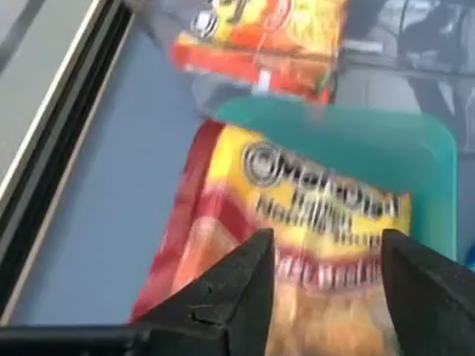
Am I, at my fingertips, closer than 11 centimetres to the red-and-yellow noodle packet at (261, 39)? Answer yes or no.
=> No.
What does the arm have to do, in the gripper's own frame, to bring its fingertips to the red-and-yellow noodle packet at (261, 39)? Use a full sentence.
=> Using the gripper's own axes, the move from the fingertips to the red-and-yellow noodle packet at (261, 39) is 3.2 centimetres to the left, 5.2 centimetres up and 17.4 centimetres forward.
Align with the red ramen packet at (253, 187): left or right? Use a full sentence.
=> Relative to the gripper, the red ramen packet at (253, 187) is on the left.
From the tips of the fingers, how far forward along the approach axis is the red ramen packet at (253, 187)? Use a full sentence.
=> Depth-wise, along the approach, the red ramen packet at (253, 187) lies in front of the fingers by 7.8 centimetres.
